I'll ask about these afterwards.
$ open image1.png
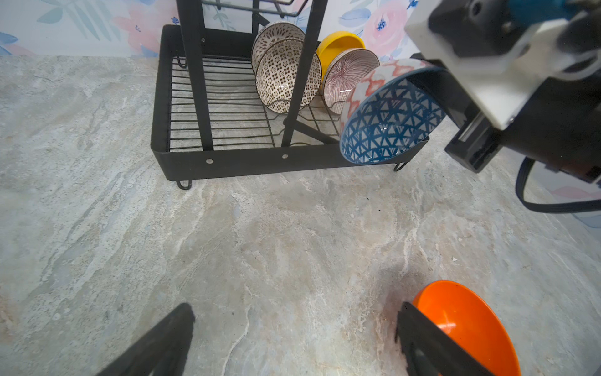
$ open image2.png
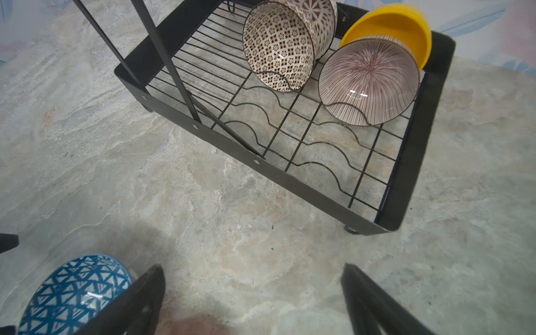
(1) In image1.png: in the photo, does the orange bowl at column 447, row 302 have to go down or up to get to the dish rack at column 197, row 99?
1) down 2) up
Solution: 2) up
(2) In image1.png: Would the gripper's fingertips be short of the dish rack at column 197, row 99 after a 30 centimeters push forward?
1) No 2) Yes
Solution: 1) No
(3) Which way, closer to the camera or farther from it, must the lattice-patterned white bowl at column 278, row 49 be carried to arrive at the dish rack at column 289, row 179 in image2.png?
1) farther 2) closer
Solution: 2) closer
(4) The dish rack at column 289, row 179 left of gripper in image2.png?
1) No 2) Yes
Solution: 1) No
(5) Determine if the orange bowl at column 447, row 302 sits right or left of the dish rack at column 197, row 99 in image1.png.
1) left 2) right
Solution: 2) right
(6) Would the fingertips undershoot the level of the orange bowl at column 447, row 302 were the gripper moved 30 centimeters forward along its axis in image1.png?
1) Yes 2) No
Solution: 2) No
